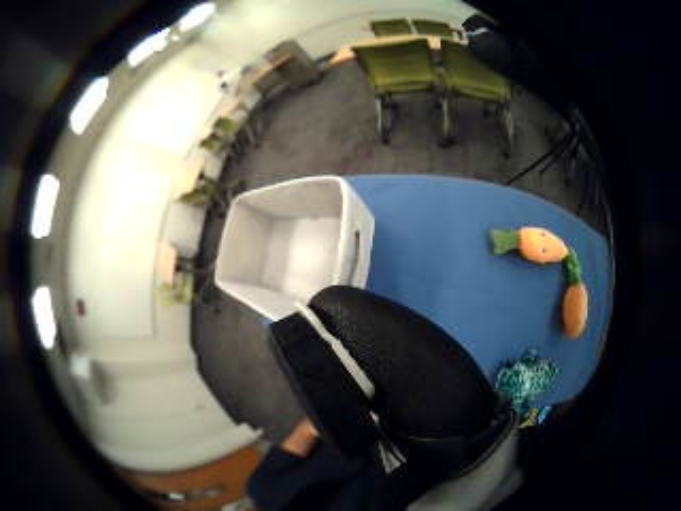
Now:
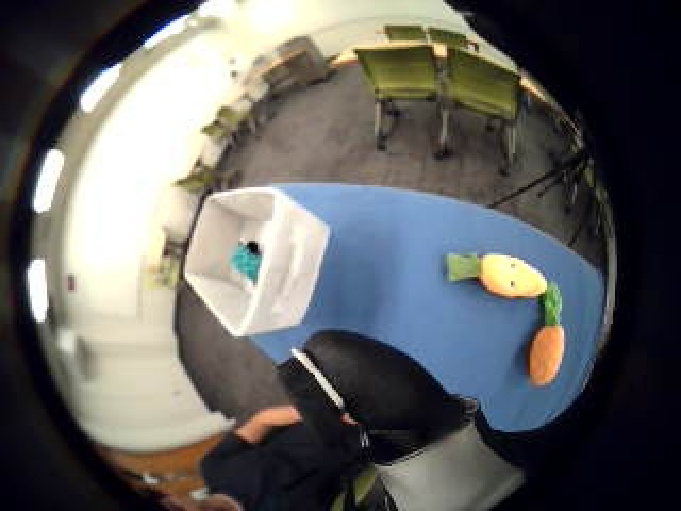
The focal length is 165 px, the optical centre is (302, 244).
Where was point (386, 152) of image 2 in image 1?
[390, 146]
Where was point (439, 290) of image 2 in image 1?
[485, 265]
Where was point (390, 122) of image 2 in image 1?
[390, 116]
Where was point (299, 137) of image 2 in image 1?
[300, 140]
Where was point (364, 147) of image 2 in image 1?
[369, 143]
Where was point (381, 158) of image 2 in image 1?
[387, 152]
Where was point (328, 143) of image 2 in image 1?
[332, 143]
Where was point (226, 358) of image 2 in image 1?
[249, 370]
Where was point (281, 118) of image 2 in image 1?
[278, 124]
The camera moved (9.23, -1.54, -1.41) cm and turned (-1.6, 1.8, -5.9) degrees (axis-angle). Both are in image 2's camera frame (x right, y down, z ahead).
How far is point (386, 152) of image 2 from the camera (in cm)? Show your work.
In image 1: (390, 146)
Lens distortion: too large to triangulate
Depth by eye ≈ 108.0 cm
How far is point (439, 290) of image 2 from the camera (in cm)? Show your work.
In image 1: (485, 265)
Lens distortion: too large to triangulate
Depth by eye ≈ 22.4 cm
